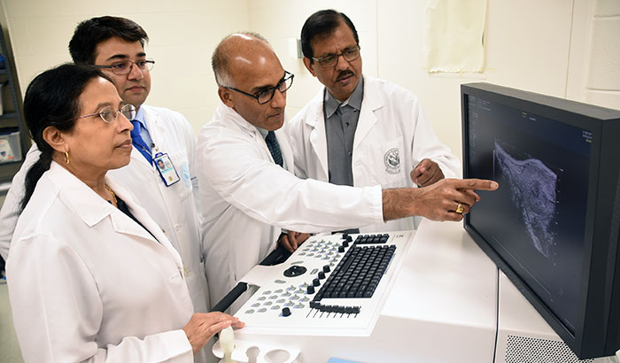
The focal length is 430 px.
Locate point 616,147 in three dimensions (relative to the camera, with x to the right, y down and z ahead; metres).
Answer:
(0.41, -0.05, 0.57)

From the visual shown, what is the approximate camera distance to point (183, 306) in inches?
43.3

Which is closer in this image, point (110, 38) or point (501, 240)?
point (501, 240)

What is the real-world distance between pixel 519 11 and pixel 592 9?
1.02 ft

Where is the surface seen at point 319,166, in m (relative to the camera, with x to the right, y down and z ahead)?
(0.04, -0.06, 1.84)

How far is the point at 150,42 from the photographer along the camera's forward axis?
3.42 m

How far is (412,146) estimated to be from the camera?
178cm

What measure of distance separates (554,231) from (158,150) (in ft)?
4.38

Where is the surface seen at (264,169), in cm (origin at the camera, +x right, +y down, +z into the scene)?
(-13, -4, 127)

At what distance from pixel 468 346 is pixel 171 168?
3.95 feet

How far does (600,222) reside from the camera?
0.60m

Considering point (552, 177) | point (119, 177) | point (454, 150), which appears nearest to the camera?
point (552, 177)

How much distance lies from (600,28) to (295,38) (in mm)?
2093

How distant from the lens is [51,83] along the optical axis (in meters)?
0.96

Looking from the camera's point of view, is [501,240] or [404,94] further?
[404,94]

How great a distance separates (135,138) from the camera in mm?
1566

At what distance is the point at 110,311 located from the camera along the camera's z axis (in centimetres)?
93

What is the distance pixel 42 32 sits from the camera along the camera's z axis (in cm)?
313

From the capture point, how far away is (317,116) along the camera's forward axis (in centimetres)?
187

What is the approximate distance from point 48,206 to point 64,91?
0.84 feet

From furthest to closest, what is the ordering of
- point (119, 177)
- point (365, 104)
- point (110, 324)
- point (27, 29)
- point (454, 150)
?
1. point (27, 29)
2. point (454, 150)
3. point (365, 104)
4. point (119, 177)
5. point (110, 324)

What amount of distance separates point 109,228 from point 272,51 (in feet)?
2.41

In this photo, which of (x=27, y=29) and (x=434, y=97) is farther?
(x=27, y=29)
